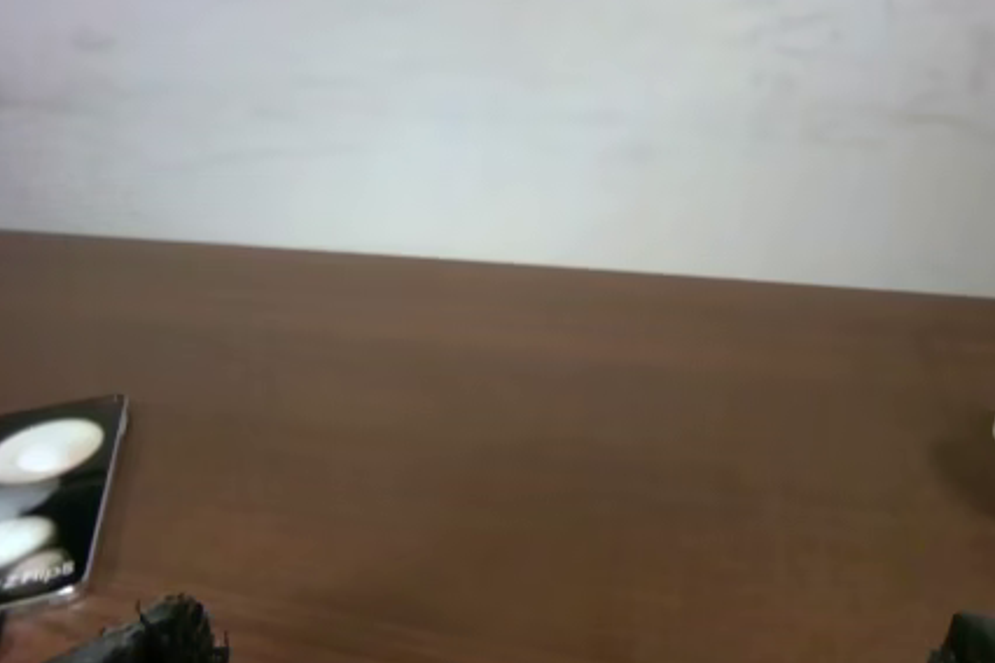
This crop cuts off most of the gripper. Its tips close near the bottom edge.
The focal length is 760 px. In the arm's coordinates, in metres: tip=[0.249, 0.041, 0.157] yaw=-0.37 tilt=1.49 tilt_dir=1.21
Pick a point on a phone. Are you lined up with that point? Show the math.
Phone: pixel (10, 552)
Going straight down, the gripper lands: below the picture
Gap right in the picture ≈ -0.259 m
Gap up in the picture ≈ 0.184 m
Picture right, in the arm's axes = (cos(yaw), sin(yaw)) = (cos(-0.37), sin(-0.37)) = (0.932, -0.362)
Picture up, in the arm's axes = (-sin(yaw), cos(yaw)) = (0.362, 0.932)
Move = gap right × picture right + gap up × picture up = -0.259 × (0.932, -0.362) + 0.184 × (0.362, 0.932) = (-0.175, 0.265) m
Target = tip + move = (0.249, 0.041) + (-0.175, 0.265) = (0.074, 0.306) m
Distance to move = √((-0.175)² + 0.265²) = 0.318 m
Lined up (within 0.02 m)? 0.318 ≥ 0.02, so no
